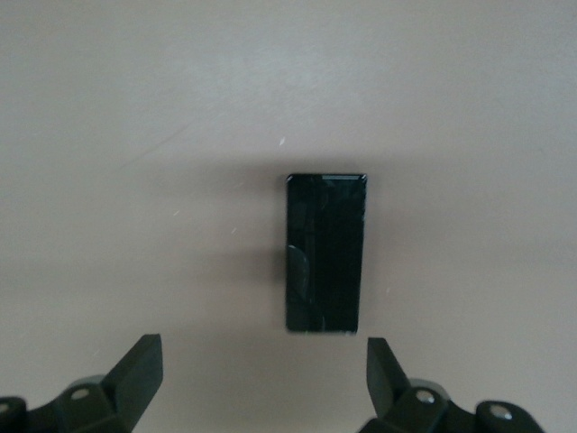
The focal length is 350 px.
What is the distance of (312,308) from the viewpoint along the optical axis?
1.114 ft

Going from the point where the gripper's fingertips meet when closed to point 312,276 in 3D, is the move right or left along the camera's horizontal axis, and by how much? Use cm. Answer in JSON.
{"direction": "right", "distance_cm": 3.1}

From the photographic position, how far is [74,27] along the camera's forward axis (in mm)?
283

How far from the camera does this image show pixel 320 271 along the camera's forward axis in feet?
1.082

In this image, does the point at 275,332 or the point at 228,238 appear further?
the point at 275,332

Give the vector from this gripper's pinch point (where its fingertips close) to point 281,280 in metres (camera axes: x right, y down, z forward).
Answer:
(0.002, 0.002, 0.179)

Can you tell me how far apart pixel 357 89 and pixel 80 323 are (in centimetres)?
35.0

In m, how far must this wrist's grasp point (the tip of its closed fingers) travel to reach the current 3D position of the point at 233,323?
0.201

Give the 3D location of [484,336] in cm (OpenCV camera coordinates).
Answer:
(20.3, 12.3, 36.2)

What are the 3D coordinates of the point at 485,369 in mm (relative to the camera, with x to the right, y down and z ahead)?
(210, 163, 372)

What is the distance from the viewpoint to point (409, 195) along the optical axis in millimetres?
323

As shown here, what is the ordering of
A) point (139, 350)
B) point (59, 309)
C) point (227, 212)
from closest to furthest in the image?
1. point (139, 350)
2. point (227, 212)
3. point (59, 309)

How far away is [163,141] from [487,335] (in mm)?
374

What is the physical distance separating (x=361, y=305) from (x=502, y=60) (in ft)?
0.832

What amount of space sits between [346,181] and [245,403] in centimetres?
26.3

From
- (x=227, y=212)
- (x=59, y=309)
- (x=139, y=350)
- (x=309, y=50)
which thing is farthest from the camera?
(x=59, y=309)

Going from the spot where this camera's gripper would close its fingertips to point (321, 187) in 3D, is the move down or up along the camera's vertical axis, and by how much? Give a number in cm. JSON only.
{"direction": "up", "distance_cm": 8.7}

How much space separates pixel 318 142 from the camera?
31.0cm

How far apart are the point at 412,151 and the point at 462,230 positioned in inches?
3.64

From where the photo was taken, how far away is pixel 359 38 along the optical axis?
0.947 ft

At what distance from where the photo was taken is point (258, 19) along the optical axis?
0.931 feet

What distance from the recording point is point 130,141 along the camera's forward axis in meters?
0.306

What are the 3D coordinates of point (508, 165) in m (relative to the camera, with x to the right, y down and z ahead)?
(0.199, -0.048, 0.317)

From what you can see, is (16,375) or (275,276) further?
(16,375)

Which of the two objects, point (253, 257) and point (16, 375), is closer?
point (253, 257)

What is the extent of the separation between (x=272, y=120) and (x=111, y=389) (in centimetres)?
24.1

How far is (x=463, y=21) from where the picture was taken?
287 millimetres
